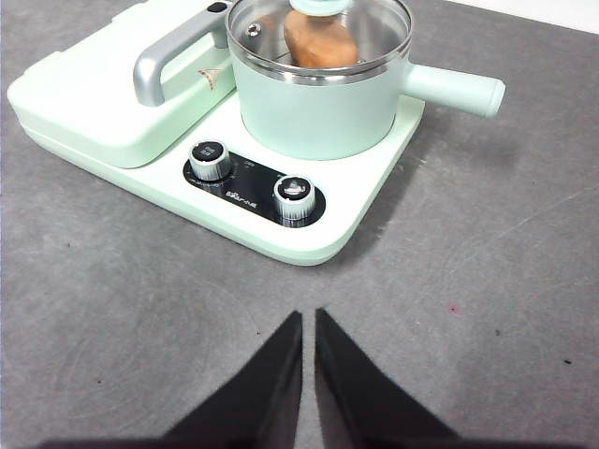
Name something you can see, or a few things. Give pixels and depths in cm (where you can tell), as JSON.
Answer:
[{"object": "brown-orange potato", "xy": [321, 42], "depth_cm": 35.8}, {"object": "glass lid", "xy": [375, 28]}, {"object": "small steamer", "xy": [319, 108], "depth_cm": 33.8}]

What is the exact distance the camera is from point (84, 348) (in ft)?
1.09

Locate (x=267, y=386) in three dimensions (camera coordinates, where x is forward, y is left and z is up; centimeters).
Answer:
(8.1, 0.8, -3.1)

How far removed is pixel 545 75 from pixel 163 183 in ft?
1.65

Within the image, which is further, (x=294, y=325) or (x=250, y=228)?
(x=250, y=228)

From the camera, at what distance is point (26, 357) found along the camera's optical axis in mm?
327

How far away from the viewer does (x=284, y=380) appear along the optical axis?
8.4 cm

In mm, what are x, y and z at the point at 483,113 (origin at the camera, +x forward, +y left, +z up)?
(349, -145, 90)

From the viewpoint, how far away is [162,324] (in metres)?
0.34

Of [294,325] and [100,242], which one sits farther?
[100,242]

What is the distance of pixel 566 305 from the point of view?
0.35m

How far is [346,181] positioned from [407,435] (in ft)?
1.01

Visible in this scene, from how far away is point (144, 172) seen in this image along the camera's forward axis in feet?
1.22

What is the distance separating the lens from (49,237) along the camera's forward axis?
0.40m

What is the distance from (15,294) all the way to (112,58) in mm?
241

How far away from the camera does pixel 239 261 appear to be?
38.0 cm

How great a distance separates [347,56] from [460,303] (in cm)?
22.8

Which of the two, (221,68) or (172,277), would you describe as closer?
(172,277)
